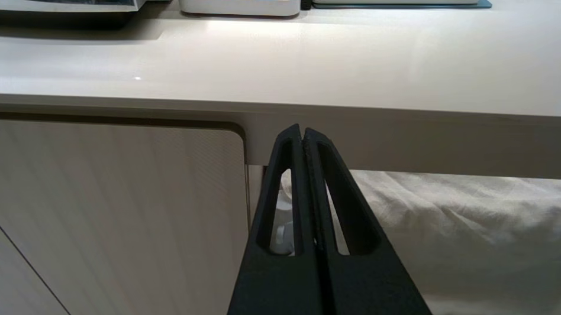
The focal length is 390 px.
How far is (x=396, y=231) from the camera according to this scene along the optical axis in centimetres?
75.0

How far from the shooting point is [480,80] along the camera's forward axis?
466 mm

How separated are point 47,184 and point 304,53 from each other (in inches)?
15.59

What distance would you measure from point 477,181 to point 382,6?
38.5 cm

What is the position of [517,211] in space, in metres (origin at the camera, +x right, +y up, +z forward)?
(0.444, -0.102, 0.729)

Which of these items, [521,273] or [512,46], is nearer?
[512,46]

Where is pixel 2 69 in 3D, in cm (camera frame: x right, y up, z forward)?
(-34.5, 10.9, 46.3)

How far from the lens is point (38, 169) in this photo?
50.3cm

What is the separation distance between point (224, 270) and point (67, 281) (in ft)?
1.06

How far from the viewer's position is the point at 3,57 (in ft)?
1.59

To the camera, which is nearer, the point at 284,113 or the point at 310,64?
the point at 284,113

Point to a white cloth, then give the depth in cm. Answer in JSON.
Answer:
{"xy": [487, 246], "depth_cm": 74.3}

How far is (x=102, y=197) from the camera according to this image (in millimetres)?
536

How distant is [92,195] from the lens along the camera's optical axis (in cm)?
53.7

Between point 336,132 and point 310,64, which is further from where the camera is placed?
point 310,64

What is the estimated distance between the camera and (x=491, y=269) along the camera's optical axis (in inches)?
29.91

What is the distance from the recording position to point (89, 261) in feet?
2.18

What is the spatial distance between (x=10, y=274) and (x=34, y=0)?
52.7 centimetres
